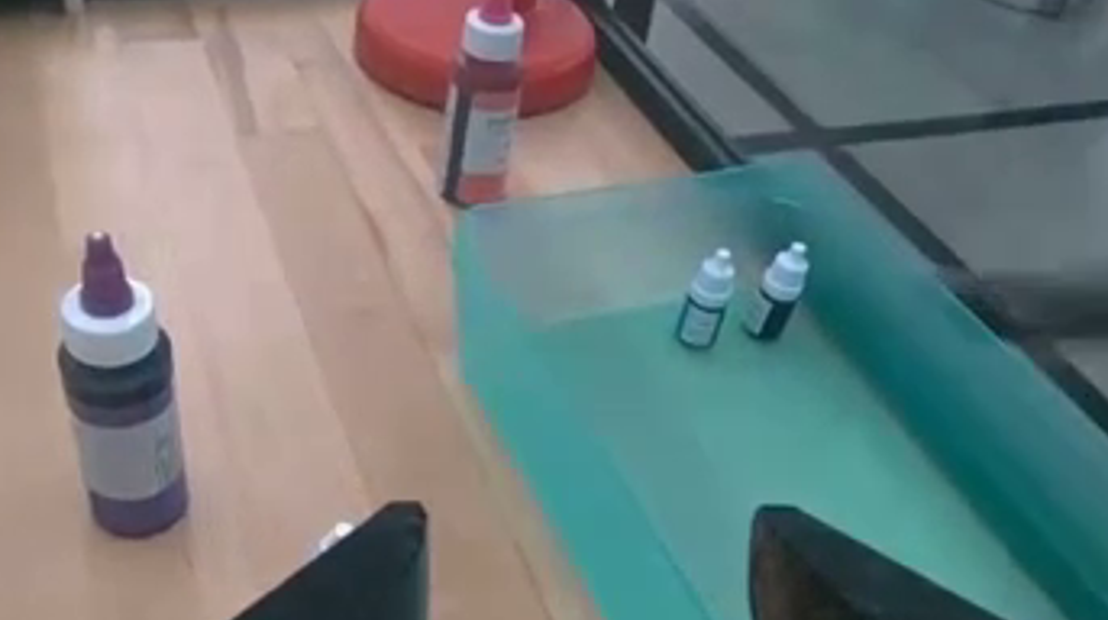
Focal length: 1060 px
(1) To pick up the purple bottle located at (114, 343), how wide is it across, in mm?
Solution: 32 mm
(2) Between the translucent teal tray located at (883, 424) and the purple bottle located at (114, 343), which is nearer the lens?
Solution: The purple bottle
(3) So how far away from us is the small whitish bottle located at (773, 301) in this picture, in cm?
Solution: 47.8 cm
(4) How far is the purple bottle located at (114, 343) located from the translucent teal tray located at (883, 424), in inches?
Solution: 12.7 in
